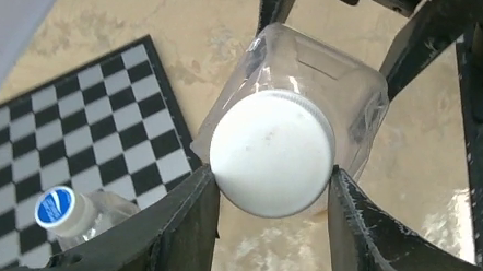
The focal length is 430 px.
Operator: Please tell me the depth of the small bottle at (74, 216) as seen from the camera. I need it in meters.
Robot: about 0.290 meters
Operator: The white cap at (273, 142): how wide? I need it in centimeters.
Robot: about 3.9 centimeters
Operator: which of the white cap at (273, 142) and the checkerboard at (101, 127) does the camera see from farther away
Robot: the checkerboard
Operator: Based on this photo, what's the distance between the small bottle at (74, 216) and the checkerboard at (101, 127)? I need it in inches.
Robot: about 12.0 inches
